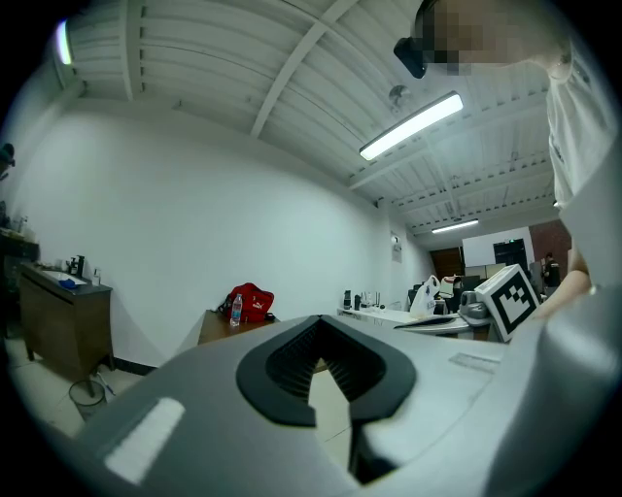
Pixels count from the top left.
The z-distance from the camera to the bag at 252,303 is 1.10 m.
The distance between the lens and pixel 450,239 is 3.93 m.
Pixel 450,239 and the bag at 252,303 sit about 5.93 m from each other.
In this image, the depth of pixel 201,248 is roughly 1.09 m.
